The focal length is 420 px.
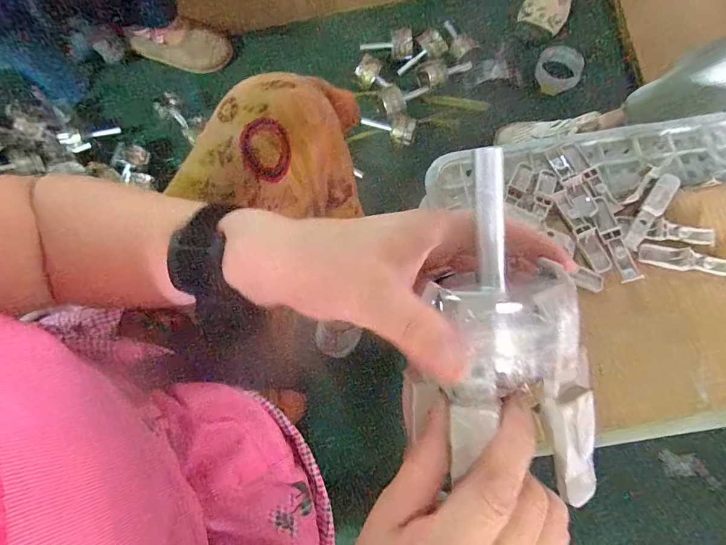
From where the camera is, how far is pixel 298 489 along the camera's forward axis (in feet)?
1.130

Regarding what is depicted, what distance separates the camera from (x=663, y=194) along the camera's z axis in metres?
0.466

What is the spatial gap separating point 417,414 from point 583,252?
34.7 centimetres

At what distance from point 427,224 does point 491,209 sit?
0.098 ft

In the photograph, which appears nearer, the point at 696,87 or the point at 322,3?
the point at 696,87

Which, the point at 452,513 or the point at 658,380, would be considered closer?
the point at 452,513

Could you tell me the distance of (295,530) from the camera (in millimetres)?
304

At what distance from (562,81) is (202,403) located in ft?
2.999

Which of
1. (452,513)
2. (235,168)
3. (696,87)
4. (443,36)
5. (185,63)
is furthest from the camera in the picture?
(185,63)

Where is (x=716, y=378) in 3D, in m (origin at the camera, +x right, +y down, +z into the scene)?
(0.358, 0.107, 0.427)

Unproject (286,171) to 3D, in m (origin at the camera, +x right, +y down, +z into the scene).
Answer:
(-0.063, -0.084, 0.350)

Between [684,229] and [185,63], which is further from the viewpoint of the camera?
[185,63]

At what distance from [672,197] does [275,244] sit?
0.467m

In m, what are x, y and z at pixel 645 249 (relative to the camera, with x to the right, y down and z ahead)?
(0.307, -0.025, 0.458)

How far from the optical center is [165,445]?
279 millimetres

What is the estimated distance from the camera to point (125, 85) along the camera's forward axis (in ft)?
3.193

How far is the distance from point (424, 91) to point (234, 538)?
0.820 m

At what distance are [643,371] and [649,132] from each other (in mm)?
292

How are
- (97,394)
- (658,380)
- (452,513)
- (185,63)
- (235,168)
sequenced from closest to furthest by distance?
(452,513), (97,394), (235,168), (658,380), (185,63)

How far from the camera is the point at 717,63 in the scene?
0.548 meters

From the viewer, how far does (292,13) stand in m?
0.931

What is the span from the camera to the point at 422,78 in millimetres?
855

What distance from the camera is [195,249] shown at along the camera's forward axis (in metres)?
0.223
